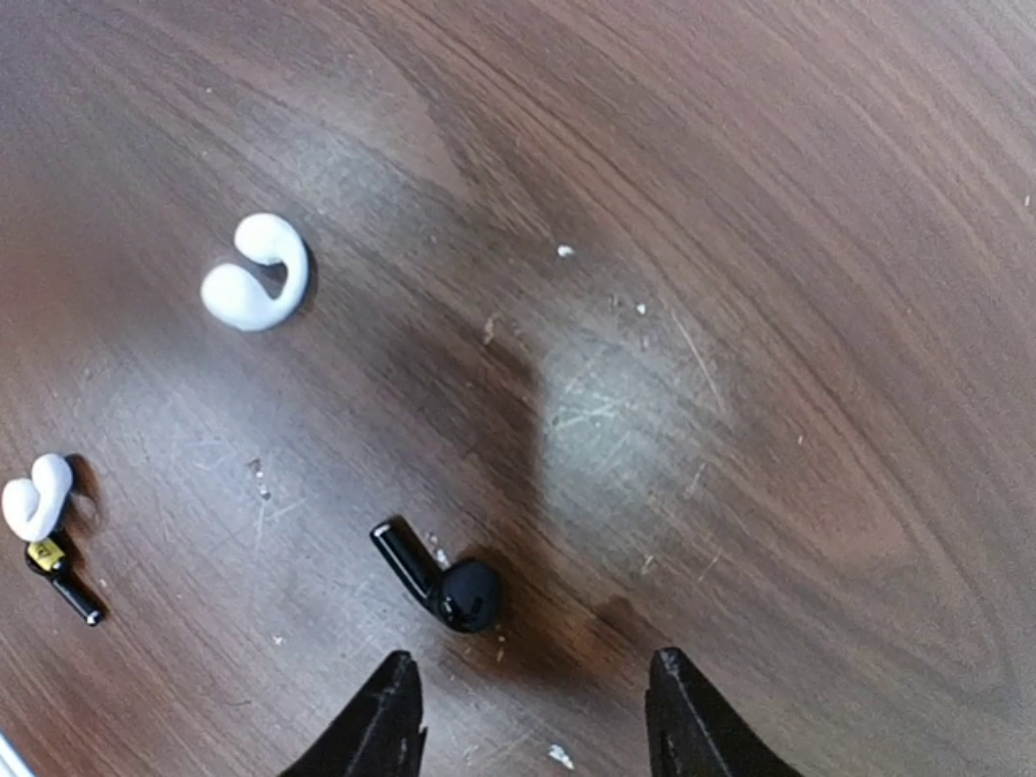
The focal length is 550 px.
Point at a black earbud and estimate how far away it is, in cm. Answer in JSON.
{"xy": [462, 594], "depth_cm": 11.3}
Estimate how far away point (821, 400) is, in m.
0.121
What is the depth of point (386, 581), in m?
0.120
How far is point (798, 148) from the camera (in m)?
0.125
